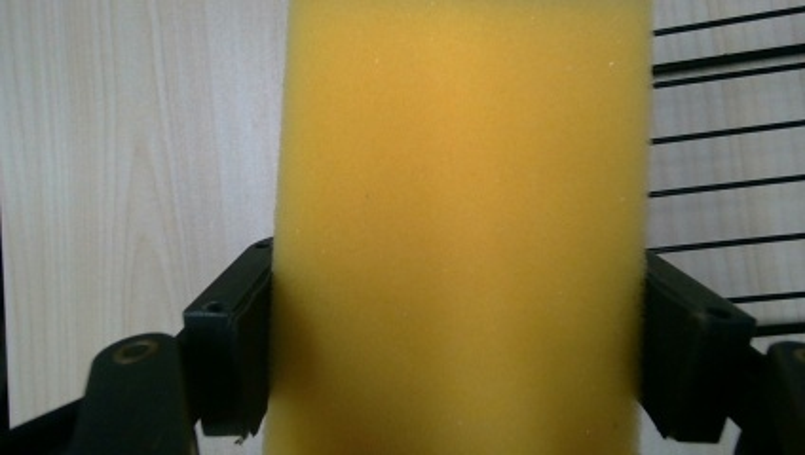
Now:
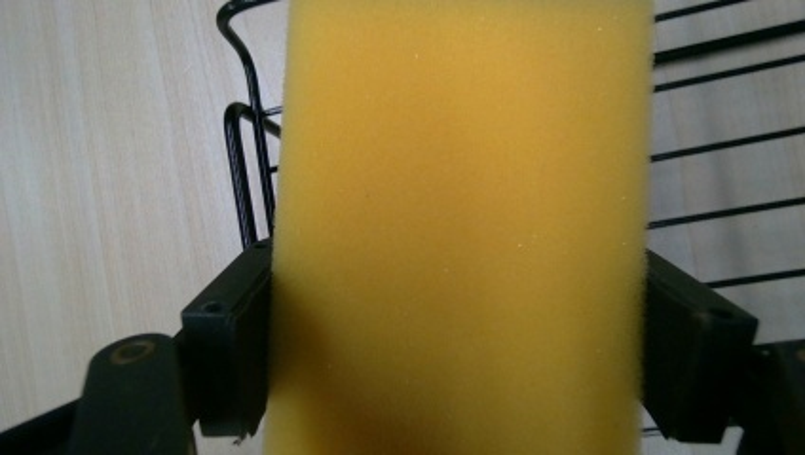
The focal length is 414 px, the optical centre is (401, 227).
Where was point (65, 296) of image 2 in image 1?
[270, 222]
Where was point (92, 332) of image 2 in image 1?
hidden
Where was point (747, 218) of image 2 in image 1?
out of view
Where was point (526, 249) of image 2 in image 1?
moved
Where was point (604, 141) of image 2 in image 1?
moved
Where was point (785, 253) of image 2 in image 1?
out of view
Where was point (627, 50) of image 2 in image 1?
moved
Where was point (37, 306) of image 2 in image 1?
[239, 230]
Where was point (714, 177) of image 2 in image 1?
out of view
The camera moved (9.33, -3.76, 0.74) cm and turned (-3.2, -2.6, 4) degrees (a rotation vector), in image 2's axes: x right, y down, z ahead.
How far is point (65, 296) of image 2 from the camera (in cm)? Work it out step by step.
Match in image 1: (270, 222)
Lens distortion: small
With the camera's turn undone = (270, 222) rotated by (3.2, 2.6, -4) degrees = (289, 207)
Disparity in x = 289 − 65 = 224 px
Pixels from centre = 289 − 401 = -112 px
Depth = (focal length × move right − pixels from centre × move ahead) ÷ disparity = (414 × 9.33 − (-112) × 0.74) ÷ 224 = (3862.62 − (-82.88)) ÷ 224 = 3945.5 ÷ 224 = 17.6 cm
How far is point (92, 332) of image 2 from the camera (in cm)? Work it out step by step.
Match in image 1: hidden, so can't triangulate
Depth by eye ≈ 17.1 cm
